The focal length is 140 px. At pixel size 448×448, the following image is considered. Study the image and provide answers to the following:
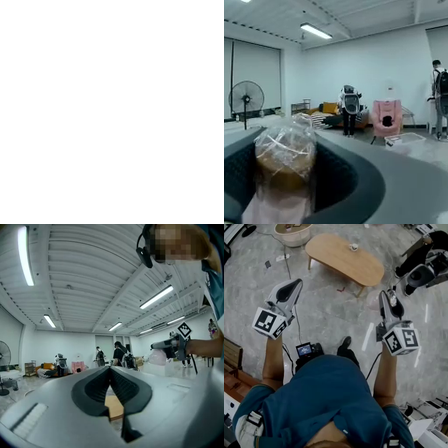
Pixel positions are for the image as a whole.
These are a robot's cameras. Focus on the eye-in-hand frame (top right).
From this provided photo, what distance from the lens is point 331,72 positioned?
4.776m

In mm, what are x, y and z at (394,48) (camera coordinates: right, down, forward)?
(1748, -1683, 3852)

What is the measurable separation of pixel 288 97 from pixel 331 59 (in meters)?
1.990

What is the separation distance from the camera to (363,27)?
380.5 cm

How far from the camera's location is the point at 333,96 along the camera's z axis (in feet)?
16.142

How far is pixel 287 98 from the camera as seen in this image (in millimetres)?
4551

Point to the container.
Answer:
(284, 172)

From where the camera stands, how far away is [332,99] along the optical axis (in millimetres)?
4946

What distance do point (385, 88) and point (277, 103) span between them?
10.996ft

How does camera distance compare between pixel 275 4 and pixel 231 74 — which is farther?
pixel 231 74

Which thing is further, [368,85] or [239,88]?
[368,85]

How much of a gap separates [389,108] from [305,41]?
354.6 cm

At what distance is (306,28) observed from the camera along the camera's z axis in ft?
8.368

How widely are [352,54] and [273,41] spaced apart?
2599 millimetres

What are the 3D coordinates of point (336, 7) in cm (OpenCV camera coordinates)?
(12.7, -212.3, 248.4)

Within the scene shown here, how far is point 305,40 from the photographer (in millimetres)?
4527

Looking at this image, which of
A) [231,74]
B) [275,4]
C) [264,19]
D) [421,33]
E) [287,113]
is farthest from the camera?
[287,113]

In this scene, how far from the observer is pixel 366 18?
3157 millimetres
